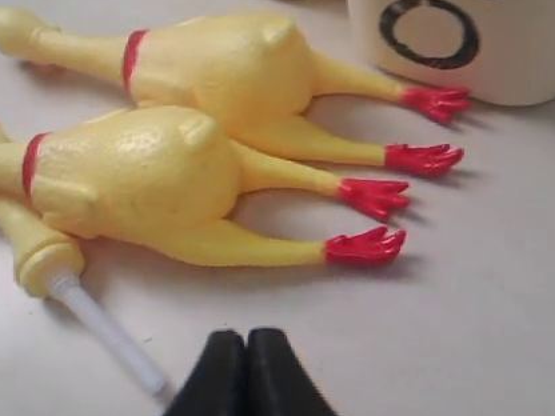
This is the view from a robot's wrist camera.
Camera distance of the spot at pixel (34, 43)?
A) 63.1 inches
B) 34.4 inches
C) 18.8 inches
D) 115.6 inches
C)
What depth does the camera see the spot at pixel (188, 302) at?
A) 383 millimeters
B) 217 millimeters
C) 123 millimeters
A)
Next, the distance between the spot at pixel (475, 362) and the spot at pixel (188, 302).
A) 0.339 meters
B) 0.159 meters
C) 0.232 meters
B)
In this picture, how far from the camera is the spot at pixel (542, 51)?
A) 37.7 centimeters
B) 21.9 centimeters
A)
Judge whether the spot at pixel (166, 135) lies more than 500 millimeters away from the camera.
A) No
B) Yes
A)
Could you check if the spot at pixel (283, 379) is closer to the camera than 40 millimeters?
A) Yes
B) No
B)
